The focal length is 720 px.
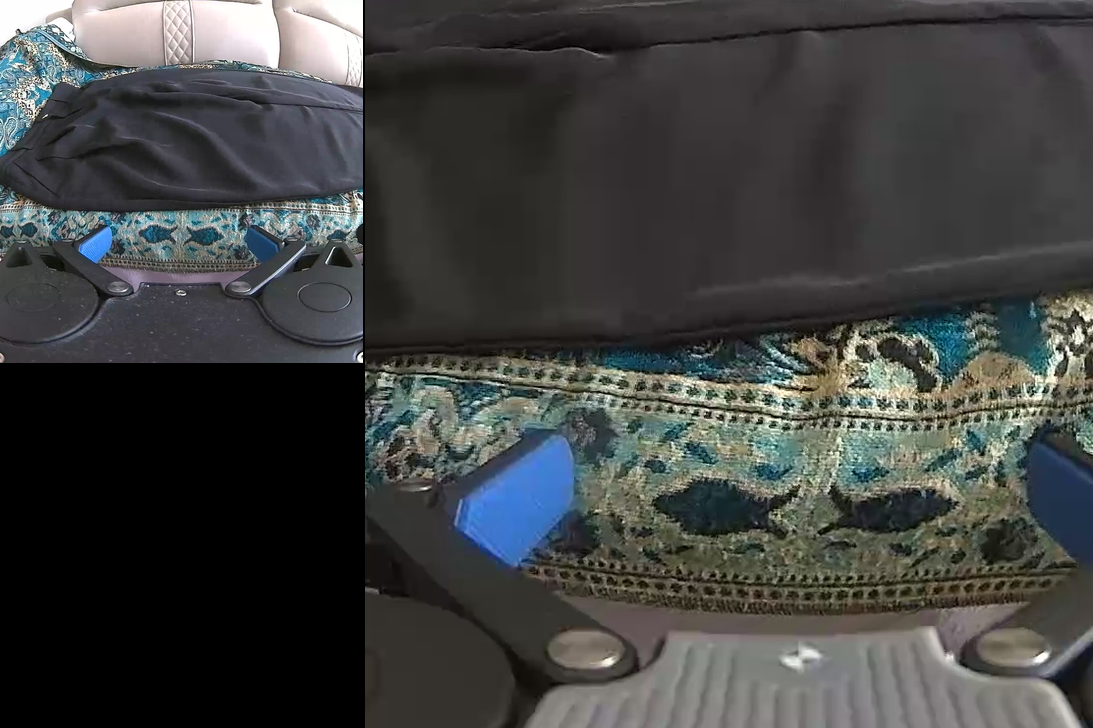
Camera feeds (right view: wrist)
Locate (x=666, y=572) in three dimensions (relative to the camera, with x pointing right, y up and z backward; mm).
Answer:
(-21, -70, -238)

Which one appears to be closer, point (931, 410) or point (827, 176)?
point (931, 410)

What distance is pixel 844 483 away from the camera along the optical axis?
8.81 inches

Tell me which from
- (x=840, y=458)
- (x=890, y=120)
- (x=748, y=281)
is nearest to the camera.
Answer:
(x=840, y=458)

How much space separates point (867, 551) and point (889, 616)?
0.025 metres

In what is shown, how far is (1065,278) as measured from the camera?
23.4 centimetres

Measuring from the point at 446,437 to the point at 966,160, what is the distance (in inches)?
8.95

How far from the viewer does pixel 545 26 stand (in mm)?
372

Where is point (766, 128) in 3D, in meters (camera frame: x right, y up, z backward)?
(0.015, 0.101, -0.303)

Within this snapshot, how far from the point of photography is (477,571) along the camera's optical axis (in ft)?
0.244

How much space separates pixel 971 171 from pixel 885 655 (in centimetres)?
25.2

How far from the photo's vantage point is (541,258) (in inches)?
10.71

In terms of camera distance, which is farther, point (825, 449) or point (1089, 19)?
point (1089, 19)

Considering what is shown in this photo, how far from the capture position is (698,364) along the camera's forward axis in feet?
0.803

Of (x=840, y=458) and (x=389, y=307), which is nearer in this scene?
(x=840, y=458)

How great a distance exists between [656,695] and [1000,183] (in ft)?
0.849

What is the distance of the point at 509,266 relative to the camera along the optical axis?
0.271 m

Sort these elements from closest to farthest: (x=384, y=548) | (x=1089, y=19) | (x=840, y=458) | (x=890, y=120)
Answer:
(x=384, y=548), (x=840, y=458), (x=890, y=120), (x=1089, y=19)

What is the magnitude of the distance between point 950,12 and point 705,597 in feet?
1.065

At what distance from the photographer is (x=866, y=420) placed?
0.227 metres

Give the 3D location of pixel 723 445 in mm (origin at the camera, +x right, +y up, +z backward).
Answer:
(-2, -26, -232)

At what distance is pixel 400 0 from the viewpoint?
44.4 cm

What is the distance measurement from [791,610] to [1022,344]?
11.7 centimetres
